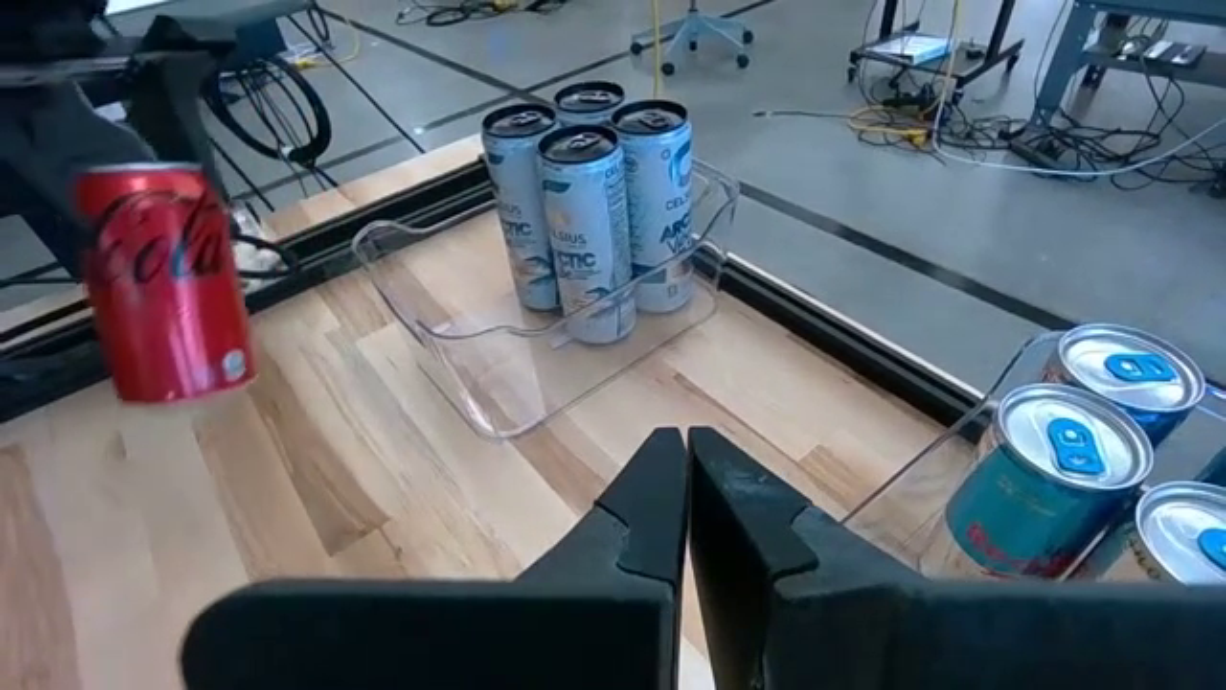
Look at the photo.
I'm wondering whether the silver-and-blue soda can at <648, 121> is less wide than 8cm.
Yes.

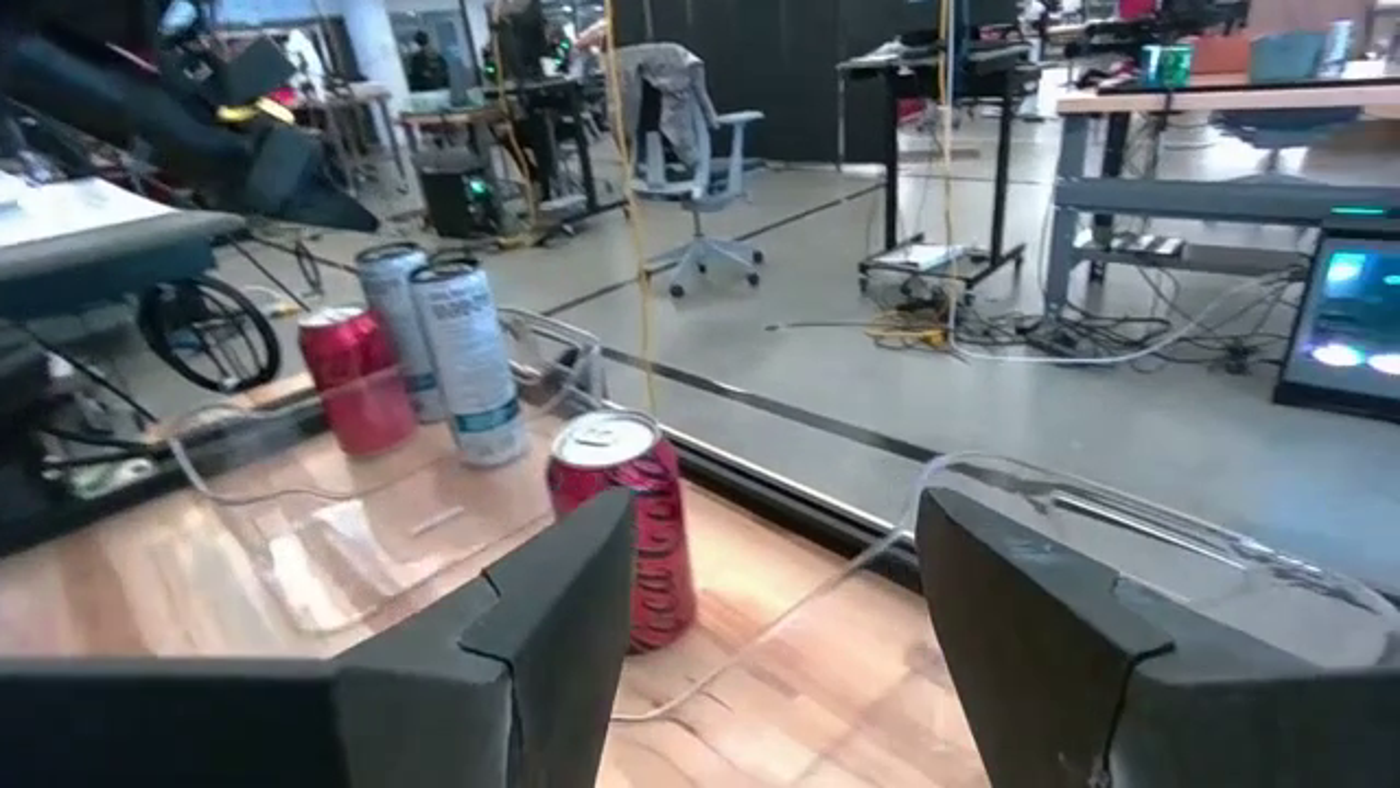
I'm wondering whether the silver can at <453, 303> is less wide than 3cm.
No.

